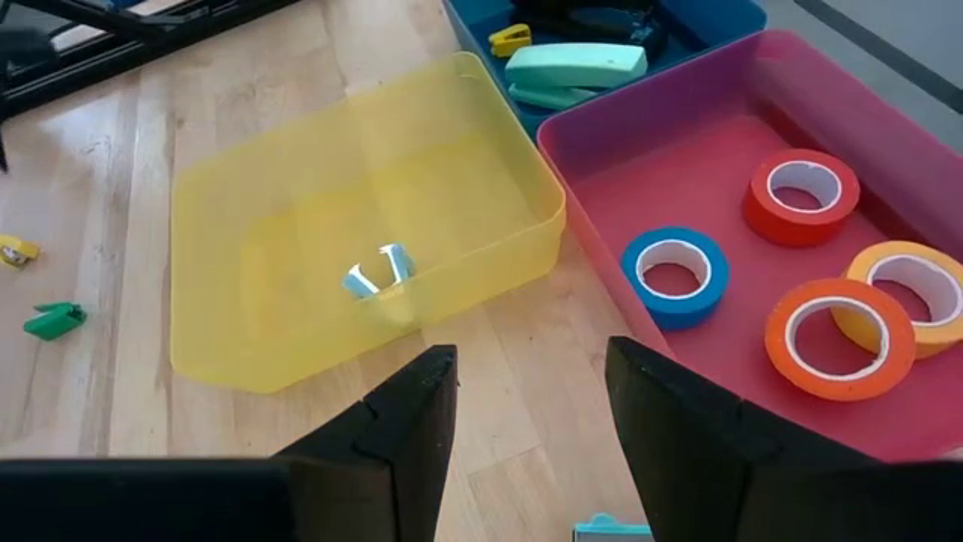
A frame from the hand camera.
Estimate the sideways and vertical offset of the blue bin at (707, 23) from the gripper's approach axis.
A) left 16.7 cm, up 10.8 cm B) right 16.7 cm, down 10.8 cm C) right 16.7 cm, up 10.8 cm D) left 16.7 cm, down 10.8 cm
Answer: C
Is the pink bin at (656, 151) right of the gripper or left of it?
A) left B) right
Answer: B
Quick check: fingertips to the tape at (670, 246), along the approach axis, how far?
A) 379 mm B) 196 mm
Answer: B
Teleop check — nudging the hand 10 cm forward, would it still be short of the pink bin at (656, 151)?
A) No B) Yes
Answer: B
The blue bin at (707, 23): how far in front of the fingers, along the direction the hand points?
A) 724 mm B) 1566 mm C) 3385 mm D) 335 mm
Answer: D
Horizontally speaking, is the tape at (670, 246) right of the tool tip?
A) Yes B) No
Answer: A
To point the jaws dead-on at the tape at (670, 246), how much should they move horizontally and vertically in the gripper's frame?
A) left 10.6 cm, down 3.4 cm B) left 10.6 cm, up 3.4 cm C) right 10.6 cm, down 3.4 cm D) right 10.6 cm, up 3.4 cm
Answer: C
